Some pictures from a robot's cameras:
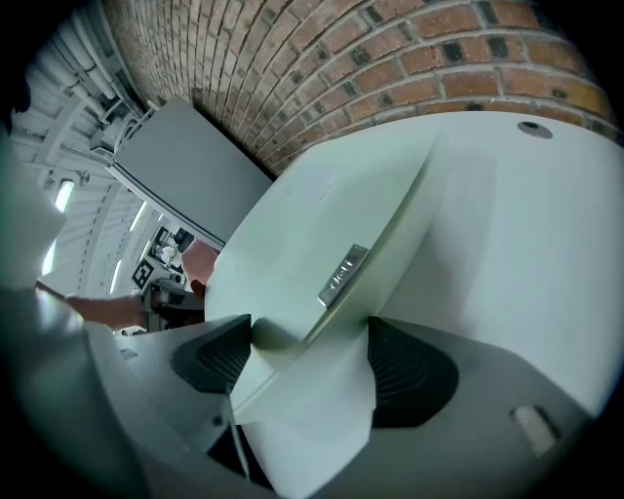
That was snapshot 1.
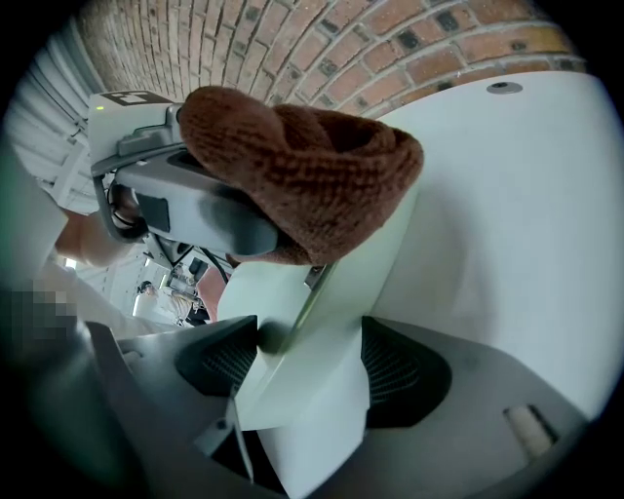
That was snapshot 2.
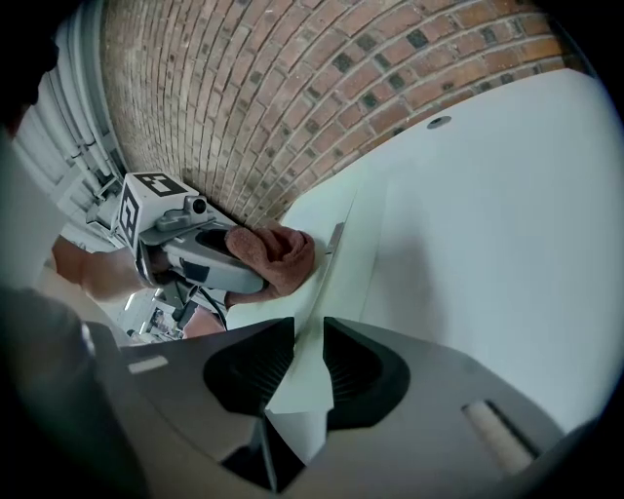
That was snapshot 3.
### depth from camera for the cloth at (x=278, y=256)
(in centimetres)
11

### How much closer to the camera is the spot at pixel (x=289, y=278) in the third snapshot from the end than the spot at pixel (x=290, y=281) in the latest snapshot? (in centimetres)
2

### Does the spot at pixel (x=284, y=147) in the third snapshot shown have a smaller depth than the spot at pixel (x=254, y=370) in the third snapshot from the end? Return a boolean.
false

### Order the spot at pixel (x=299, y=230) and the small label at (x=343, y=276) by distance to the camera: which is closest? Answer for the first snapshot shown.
small label at (x=343, y=276)

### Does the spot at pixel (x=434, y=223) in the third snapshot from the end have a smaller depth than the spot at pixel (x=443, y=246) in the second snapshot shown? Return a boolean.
false

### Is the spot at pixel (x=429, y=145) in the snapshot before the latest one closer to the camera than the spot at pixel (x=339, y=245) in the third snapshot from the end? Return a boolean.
false

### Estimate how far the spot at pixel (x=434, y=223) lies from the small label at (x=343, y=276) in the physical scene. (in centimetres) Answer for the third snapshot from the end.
11

